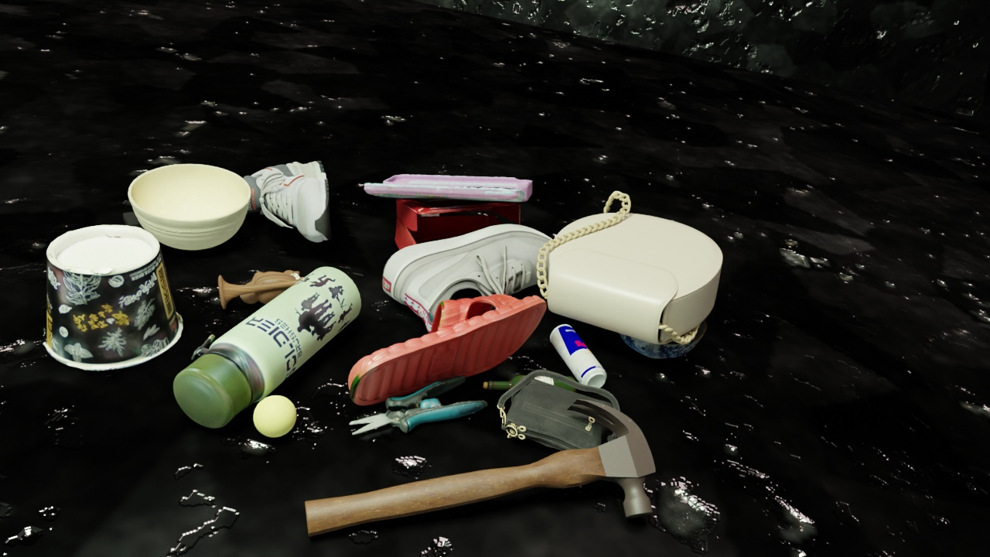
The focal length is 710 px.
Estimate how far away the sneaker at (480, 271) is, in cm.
92.1
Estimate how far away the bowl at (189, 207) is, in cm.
95.9
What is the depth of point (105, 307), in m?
0.704
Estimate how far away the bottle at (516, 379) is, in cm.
79.8
